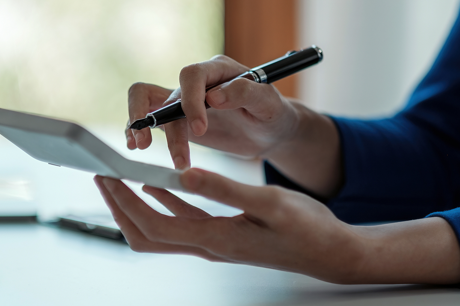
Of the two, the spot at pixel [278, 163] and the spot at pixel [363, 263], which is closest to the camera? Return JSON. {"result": "spot at pixel [363, 263]"}
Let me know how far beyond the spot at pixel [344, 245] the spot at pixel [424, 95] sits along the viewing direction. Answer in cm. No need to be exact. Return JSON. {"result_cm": 27}
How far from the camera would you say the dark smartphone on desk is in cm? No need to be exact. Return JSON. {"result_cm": 78}
